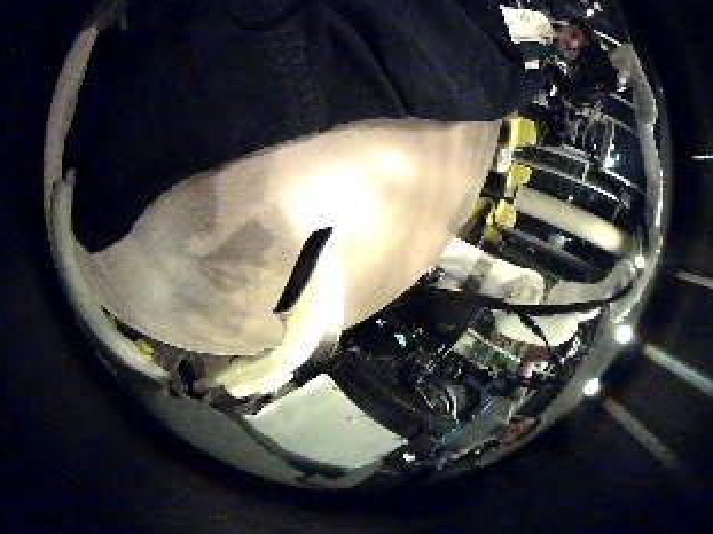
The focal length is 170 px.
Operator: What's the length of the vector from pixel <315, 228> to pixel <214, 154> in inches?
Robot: ~3.4 in
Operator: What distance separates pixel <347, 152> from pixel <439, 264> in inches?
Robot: It's about 17.2 in.
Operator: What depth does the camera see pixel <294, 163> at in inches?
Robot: Pixel <294, 163> sits about 3.5 in away.
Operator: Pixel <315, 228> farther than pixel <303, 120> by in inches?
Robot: Depth difference is 2.8 in.
